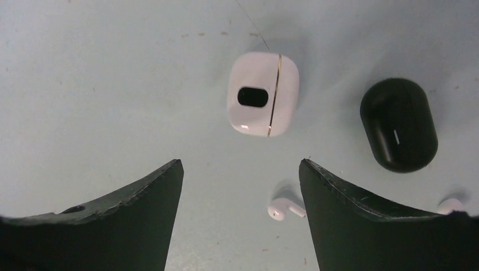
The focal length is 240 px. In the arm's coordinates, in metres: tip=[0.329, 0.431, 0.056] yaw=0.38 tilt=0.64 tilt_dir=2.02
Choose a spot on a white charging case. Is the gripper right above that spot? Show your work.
White charging case: pixel (262, 94)
Where the gripper would land: (243, 147)
Offset right in the picture: about 0.013 m
Offset up in the picture: about 0.041 m
Picture right, in the arm's axes = (cos(yaw), sin(yaw)) = (cos(0.38), sin(0.38)) = (0.929, 0.371)
Picture up, in the arm's axes = (-sin(yaw), cos(yaw)) = (-0.371, 0.929)
Move = offset right * picture right + offset up * picture up = 0.013 * (0.929, 0.371) + 0.041 * (-0.371, 0.929) = (-0.003, 0.043) m
Goal = tip + move = (0.329, 0.431) + (-0.003, 0.043) = (0.326, 0.474) m
Length of the move = sqrt((-0.003)^2 + 0.043^2) = 0.043 m
Lined up (within 0.02 m)? 0.043 >= 0.02, so no
